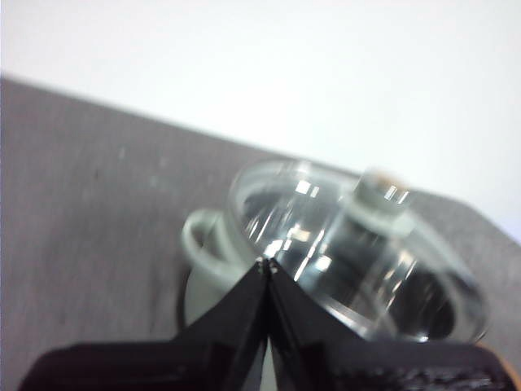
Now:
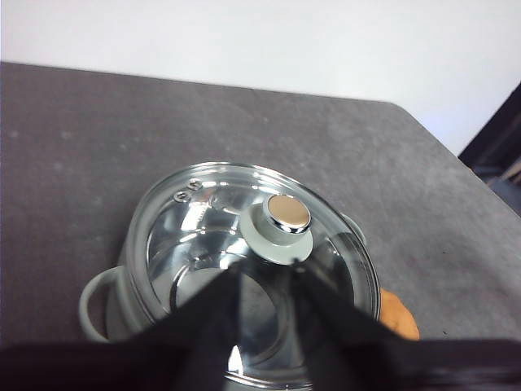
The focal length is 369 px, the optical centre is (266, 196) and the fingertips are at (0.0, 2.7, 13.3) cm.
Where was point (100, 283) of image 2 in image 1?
[200, 223]
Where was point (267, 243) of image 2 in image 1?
[370, 210]
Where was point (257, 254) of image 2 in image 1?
[359, 223]
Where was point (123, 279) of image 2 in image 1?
[222, 223]
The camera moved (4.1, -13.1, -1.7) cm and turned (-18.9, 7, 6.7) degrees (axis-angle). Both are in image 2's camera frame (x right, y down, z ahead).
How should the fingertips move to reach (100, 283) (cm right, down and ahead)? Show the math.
Same point in image 1: (200, 223)
Lens distortion: small
With the camera's turn undone = (200, 223) rotated by (18.9, -7, -6.7) degrees = (146, 109)
Shift in y = 109 − 283 = -174 px
Pixels from centre = 109 − 196 = -87 px
Depth = (focal length × move down − pixels from centre × move ahead) ÷ shift = (369 × (-13.1) − (-87) × (-1.7)) ÷ (-174) = (-4833.9 − 147.9) ÷ (-174) = -4981.8 ÷ (-174) = 28.6 cm
Right of the camera = (x − centre x) × depth ÷ focal length = (100 − 266) × 28.6 ÷ 369 = -12.9 cm
Down from the camera = (y − centre y) × depth ÷ focal length = (283 − 196) × 28.6 ÷ 369 = 6.7 cm
From the fingertips = (right, down, depth) − fingertips = (-12.9, 6.7, 28.6) − (0.0, 2.7, 13.3) = (-12.9, 4.0, 15.3) cm
Is that point where the fingertips would close? no
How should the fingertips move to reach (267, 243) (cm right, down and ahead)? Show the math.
Same point in image 1: (370, 210)
Lens distortion: small
With the camera's turn undone = (370, 210) rotated by (18.9, -7, -6.7) degrees = (320, 76)
Shift in y = 76 − 243 = -167 px
Pixels from centre = 76 − 196 = -120 px
Depth = (focal length × move down − pixels from centre × move ahead) ÷ shift = (369 × (-13.1) − (-120) × (-1.7)) ÷ (-167) = (-4833.9 − 204) ÷ (-167) = -5037.9 ÷ (-167) = 30.2 cm
Right of the camera = (x − centre x) × depth ÷ focal length = (267 − 266) × 30.2 ÷ 369 = 0.1 cm
Down from the camera = (y − centre y) × depth ÷ focal length = (243 − 196) × 30.2 ÷ 369 = 3.8 cm
From the fingertips = (right, down, depth) − fingertips = (0.1, 3.8, 30.2) − (0.0, 2.7, 13.3) = (0.1, 1.1, 16.9) cm
Is that point where the fingertips would close? no
